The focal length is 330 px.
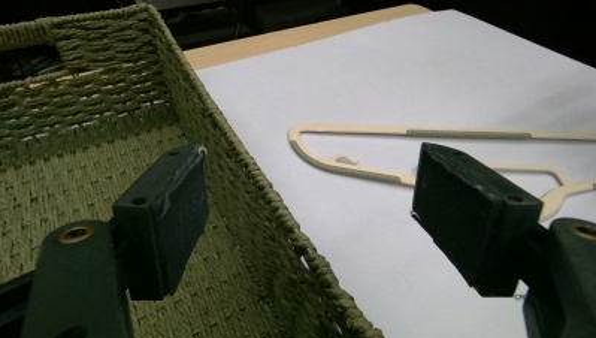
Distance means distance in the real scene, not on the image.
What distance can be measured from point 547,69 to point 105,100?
0.64 metres

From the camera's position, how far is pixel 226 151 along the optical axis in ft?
0.65

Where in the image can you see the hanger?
[453, 133]

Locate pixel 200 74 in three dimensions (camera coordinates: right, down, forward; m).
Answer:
(-0.137, -0.133, 0.451)

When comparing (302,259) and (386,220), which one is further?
(386,220)

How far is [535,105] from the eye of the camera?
1.474 ft

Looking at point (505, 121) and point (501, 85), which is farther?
point (501, 85)

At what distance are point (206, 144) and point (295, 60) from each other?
29.6 cm

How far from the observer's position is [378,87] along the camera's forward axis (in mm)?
453

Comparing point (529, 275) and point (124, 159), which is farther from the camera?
point (124, 159)

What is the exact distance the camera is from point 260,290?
238 mm

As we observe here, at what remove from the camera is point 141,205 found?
6.8 cm

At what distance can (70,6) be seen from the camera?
1.42 metres

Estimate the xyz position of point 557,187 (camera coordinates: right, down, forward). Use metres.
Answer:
(0.272, 0.020, 0.343)

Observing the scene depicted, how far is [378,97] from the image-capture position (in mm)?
436

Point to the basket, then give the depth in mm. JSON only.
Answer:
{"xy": [221, 144], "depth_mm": 202}

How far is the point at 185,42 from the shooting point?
1863mm

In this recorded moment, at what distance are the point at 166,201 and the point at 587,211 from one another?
1.318ft

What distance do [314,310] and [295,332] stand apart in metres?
0.06
